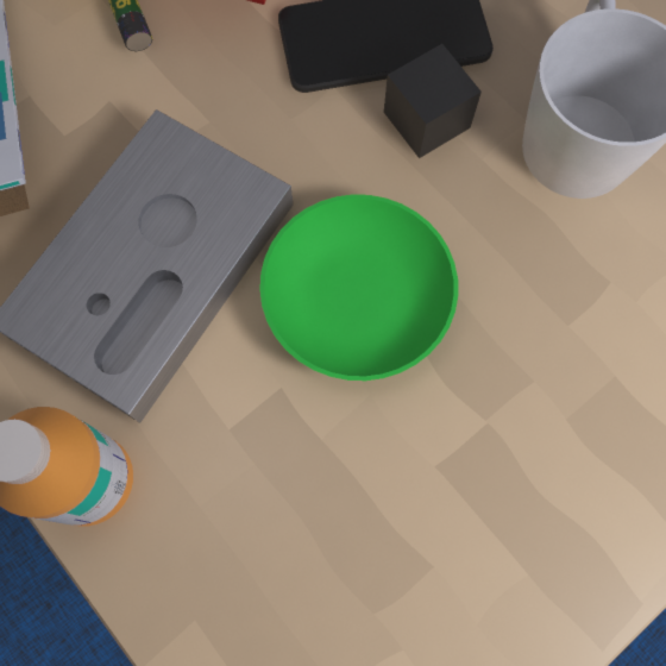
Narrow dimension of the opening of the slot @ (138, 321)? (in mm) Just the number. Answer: 26
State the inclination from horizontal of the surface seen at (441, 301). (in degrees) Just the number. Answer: 49
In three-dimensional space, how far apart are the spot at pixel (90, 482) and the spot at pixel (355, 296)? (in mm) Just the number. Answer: 210
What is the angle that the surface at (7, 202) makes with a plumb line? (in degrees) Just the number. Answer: 0
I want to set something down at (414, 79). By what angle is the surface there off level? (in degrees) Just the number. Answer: 0
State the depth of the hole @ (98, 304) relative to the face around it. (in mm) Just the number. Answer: 12
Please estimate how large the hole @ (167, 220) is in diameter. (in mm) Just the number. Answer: 39
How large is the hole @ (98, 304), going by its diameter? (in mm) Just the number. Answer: 15
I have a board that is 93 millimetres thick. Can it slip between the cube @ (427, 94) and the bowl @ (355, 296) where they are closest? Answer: No.
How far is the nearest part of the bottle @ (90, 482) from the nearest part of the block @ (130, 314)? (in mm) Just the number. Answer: 17
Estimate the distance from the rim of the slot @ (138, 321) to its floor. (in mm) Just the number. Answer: 18
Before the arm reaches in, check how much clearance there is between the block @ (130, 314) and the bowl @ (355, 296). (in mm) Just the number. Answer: 11
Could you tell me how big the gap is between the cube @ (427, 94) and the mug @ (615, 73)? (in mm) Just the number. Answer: 33
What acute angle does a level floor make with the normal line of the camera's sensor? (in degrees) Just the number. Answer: 73
